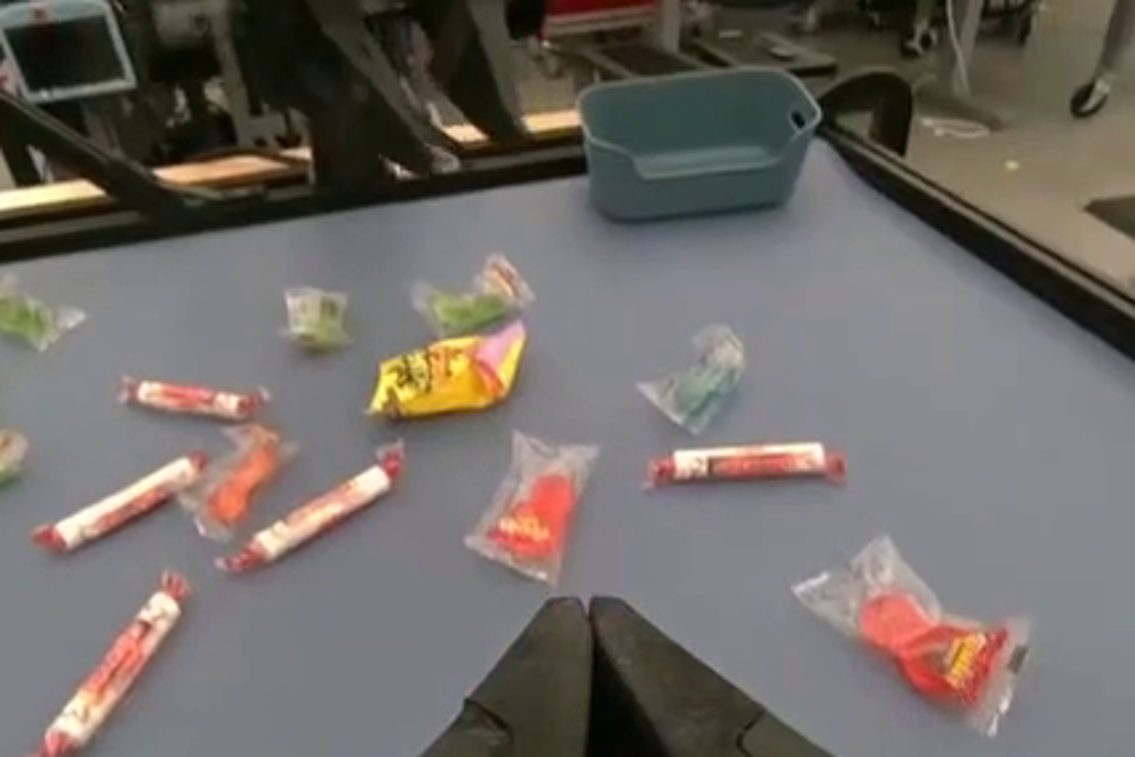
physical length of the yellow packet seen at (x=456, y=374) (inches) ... 3
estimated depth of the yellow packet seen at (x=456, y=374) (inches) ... 16
